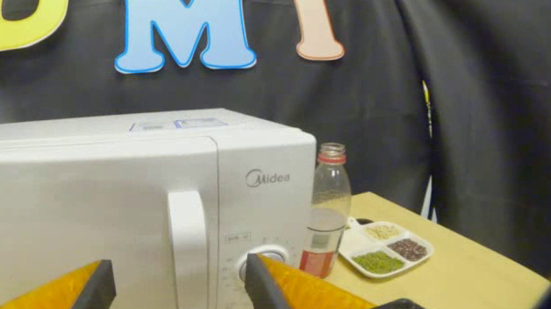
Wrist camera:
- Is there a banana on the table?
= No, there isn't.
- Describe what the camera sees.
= A white appliance with a vertical handle and a knob fills much of the left side. To its right are a clear bottle with a red cap and a white divided dish holding small grains or beans, on a yellowish tabletop. Dark fabric hangs behind, with large colorful letters along the top.
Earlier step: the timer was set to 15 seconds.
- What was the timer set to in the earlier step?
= The timer was set to 15 seconds.
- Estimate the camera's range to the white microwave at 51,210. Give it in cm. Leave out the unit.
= 14.6
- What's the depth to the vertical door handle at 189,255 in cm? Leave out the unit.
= 17.3
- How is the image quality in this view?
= The scene is brightly lit, but the picture looks a little soft.
